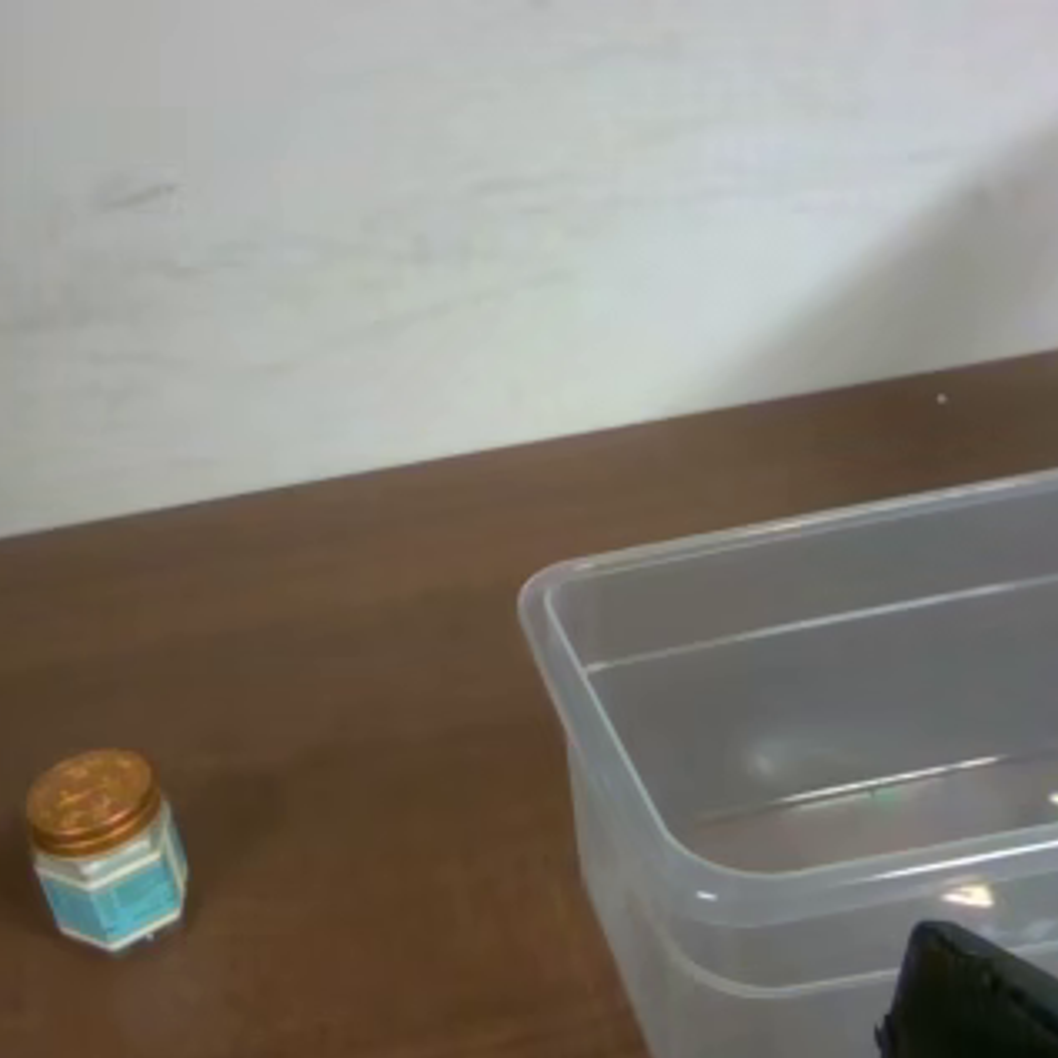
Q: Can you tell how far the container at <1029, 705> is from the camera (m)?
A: 0.340 metres.
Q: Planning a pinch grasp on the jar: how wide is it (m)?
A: 0.041 metres.
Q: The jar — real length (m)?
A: 0.060 metres.
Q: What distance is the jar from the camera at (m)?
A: 0.316 metres.
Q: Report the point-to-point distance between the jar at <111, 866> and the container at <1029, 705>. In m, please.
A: 0.288 metres.
